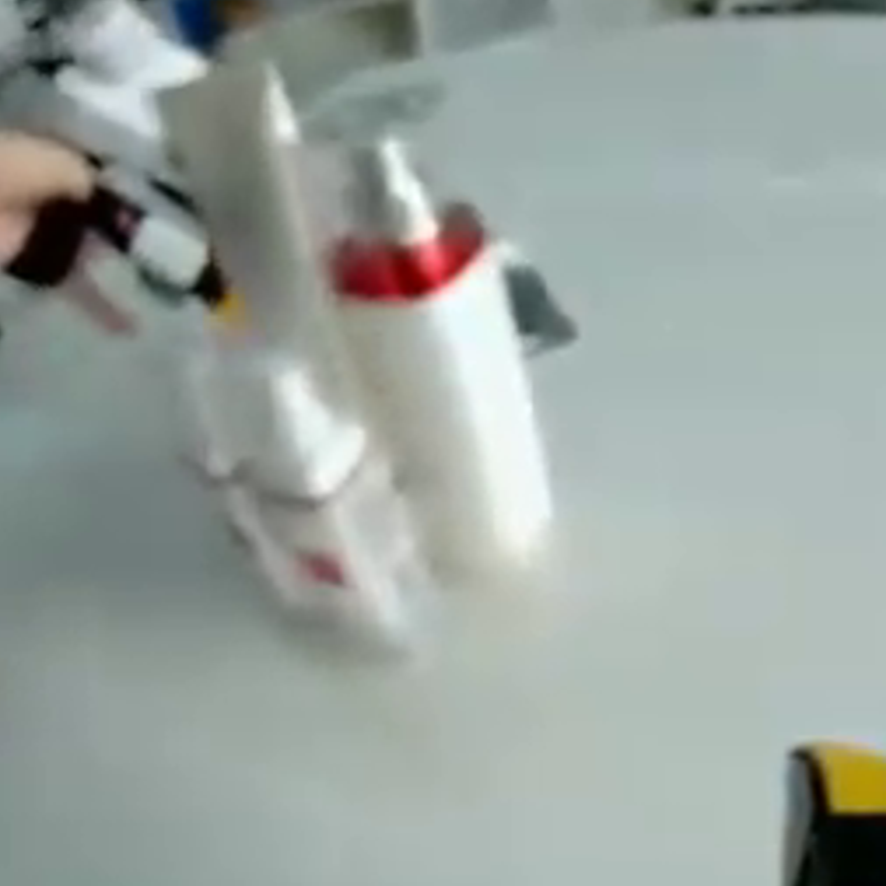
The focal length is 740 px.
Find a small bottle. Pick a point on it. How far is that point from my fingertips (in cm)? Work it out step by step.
Where the fingertips would meet: pixel (427, 709), depth ≈ 12.8 cm
Small bottle: pixel (327, 502), depth ≈ 20.4 cm
Ahead = object depth - fingertip depth = 20.4 - 12.8 = 7.6 cm
Right of the fingertips ≈ -2.2 cm
Down from the fingertips ≈ -2.9 cm
Total distance = sqrt(ahead^2 + right^2 + down^2) = sqrt(7.6^2 + (-2.2)^2 + (-2.9)^2) = 8.4 cm
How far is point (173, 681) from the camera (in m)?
0.265
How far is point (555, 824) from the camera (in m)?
0.180
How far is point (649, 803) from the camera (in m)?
0.175
